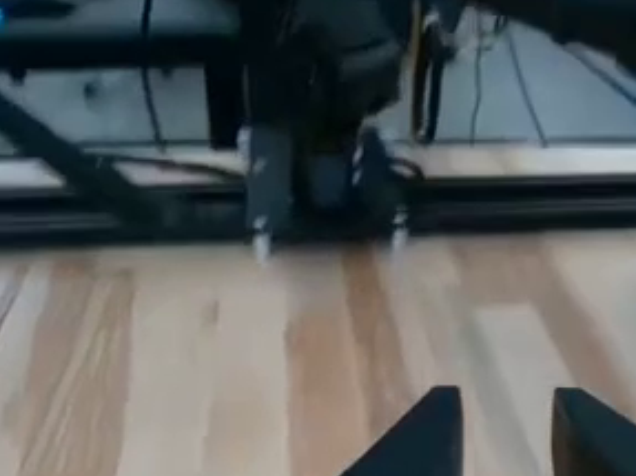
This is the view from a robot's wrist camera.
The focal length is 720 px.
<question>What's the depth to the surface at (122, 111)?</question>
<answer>98.0 cm, roughly.</answer>
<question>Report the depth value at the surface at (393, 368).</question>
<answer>I'd estimate 44.6 cm.</answer>
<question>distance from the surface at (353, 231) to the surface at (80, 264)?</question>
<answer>They're about 20.2 cm apart.</answer>
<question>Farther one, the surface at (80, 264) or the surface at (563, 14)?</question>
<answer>The surface at (80, 264) is further away.</answer>
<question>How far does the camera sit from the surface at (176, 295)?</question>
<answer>Looks like 52.2 cm.</answer>
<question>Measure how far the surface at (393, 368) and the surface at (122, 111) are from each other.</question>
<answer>~65.3 cm</answer>
